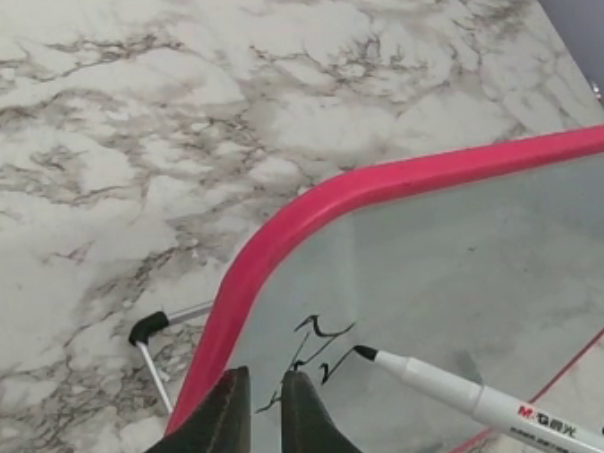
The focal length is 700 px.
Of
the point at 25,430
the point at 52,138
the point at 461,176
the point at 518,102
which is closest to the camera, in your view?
the point at 461,176

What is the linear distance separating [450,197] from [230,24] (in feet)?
1.480

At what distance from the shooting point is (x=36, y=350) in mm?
370

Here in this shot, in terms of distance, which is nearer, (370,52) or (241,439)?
(241,439)

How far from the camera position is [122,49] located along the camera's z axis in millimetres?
504

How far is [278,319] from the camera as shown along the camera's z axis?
0.149m

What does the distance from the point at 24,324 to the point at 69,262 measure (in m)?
0.047

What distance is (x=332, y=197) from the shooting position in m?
0.135

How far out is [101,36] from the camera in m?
0.500

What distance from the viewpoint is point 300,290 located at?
0.147 m

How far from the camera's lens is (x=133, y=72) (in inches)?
19.68

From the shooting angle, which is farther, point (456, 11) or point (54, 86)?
point (456, 11)

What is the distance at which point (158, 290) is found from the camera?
0.425 meters

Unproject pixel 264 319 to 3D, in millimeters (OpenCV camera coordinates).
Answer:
(-8, 19, 144)

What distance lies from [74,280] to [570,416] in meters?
0.403

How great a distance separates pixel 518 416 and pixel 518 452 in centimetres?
36.8

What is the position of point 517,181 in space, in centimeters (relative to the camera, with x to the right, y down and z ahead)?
(5.3, -1.1, 17.6)

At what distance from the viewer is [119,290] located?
41.2 cm

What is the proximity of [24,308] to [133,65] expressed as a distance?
0.668 feet

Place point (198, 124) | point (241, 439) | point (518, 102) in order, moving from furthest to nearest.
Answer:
point (518, 102), point (198, 124), point (241, 439)

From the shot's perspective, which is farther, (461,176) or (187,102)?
(187,102)

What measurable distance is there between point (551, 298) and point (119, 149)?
297mm

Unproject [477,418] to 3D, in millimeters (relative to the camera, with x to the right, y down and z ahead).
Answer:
(47, 51, 184)
